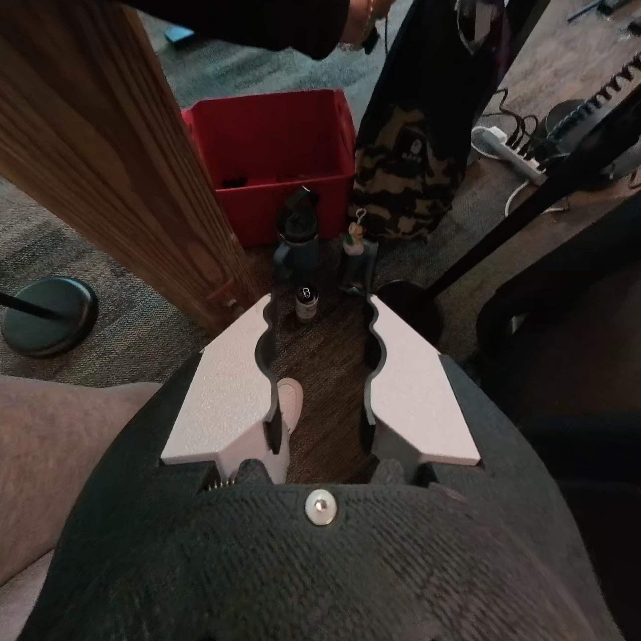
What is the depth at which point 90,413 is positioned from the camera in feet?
0.741

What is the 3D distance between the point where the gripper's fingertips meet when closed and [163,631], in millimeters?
131

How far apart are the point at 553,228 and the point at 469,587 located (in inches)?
50.38

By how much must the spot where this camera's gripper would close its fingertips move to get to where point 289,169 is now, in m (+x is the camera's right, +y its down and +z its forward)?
(-0.107, -0.505, 0.773)

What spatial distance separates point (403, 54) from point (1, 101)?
0.497 m

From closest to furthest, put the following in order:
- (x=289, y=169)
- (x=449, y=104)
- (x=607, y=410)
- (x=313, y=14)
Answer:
(x=313, y=14), (x=607, y=410), (x=449, y=104), (x=289, y=169)

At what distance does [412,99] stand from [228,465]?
615mm

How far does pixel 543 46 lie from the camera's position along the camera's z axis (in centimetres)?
127.1

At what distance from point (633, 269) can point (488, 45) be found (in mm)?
370

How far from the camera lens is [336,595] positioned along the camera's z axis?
0.040 meters

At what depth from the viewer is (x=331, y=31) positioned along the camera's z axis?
0.221 meters

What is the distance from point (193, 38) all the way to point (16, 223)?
106.1 centimetres

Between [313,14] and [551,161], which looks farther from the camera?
[551,161]

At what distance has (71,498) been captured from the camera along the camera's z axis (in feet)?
0.633

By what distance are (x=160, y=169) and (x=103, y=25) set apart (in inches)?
4.98

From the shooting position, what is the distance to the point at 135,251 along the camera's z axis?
0.389 meters

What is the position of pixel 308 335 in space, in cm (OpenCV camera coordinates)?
(-3.6, 4.5, 80.1)

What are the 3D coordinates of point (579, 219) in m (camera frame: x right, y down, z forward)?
(0.939, -0.365, 0.976)

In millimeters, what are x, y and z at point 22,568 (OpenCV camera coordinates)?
(-188, 157, 170)

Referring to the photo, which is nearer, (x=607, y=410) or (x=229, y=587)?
(x=229, y=587)

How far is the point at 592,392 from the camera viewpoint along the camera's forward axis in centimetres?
23.6

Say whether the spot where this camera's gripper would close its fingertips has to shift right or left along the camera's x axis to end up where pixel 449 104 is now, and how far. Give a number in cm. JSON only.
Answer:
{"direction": "right", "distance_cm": 21.2}

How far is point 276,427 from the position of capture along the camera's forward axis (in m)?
0.076

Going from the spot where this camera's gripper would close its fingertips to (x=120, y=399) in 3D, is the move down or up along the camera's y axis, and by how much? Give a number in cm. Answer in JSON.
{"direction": "down", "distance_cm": 9.3}

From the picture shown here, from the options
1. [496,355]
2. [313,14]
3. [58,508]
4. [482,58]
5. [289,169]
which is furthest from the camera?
[289,169]

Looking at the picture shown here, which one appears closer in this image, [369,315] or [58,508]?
[369,315]

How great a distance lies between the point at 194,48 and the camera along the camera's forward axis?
3.797ft
